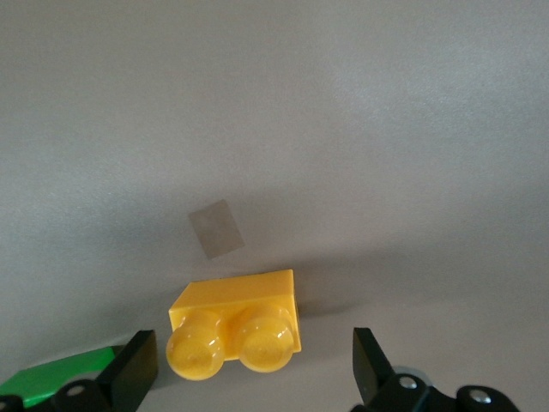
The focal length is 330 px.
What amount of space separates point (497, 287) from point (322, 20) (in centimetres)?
18.4

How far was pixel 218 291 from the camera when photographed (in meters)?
0.181

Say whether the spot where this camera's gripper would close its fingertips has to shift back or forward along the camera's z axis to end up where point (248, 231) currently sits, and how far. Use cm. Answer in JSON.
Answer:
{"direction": "forward", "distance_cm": 2.9}

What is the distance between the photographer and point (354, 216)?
19.2 cm

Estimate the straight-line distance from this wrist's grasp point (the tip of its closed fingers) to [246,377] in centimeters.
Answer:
6.0

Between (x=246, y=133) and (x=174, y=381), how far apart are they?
0.523ft

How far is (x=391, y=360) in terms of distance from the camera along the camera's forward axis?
0.203 m

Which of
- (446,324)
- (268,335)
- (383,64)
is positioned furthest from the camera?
(446,324)

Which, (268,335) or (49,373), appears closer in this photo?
(268,335)

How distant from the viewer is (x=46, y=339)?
0.204 m

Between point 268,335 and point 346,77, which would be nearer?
point 268,335

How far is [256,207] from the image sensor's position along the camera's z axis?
0.628 feet

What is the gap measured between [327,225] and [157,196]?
0.326ft

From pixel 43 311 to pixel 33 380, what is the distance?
3.8cm

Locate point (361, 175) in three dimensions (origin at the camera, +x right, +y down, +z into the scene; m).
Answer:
(0.048, -0.019, 0.188)

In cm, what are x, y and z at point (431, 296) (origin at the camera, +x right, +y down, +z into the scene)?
(9.2, 5.2, 19.8)

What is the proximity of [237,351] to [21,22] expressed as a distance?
0.673ft

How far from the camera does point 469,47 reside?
0.584 ft

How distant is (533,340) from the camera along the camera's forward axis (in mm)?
200

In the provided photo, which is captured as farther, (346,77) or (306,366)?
(306,366)

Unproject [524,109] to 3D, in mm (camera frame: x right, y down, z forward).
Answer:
(137, -55, 182)

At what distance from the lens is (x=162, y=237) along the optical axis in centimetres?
19.5

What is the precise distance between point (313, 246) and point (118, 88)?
0.141 meters

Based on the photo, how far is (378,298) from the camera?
0.650ft

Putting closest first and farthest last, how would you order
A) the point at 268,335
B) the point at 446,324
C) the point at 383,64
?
the point at 268,335, the point at 383,64, the point at 446,324

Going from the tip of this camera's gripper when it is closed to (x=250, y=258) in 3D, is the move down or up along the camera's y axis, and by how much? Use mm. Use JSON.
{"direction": "up", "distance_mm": 33}

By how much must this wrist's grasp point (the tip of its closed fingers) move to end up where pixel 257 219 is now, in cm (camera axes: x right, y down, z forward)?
(-0.1, -5.7, 2.8)
